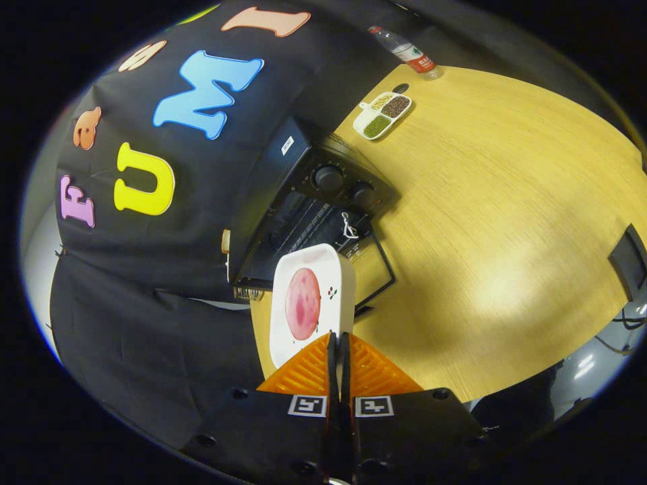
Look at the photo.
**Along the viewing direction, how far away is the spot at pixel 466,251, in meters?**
Roughly 0.232 m from the viewpoint.

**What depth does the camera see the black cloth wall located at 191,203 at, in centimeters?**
Around 69.3 cm.

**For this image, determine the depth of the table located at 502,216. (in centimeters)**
Looks like 19.8 cm.

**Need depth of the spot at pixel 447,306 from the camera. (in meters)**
It's about 0.232 m away.

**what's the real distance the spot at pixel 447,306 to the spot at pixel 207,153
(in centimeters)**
Roughly 78.3 cm in a straight line.

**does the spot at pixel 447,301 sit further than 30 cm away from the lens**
No

